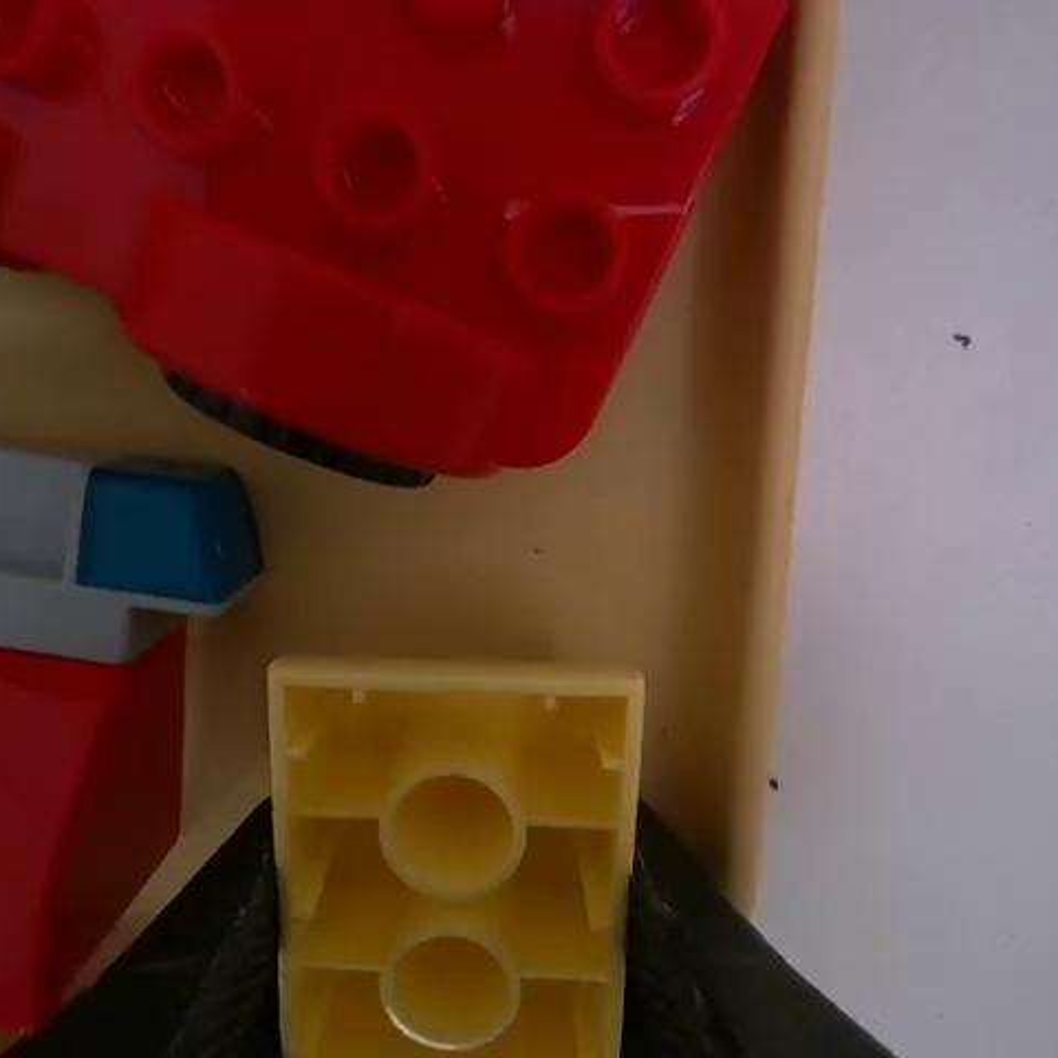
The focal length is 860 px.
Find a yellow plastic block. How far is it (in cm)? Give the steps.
Position in the image: (455, 803)
Endpoints: (278, 858), (631, 858)
Size in pixels = 631 − 278 = 353 px
Physical size ≈ 3.2 cm
Depth = focal length × physical size / size in pixels = 860 × 3.2 / 353 = 7.8 cm
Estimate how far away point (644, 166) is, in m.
0.065
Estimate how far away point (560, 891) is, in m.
0.083
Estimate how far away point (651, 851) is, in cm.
7.8
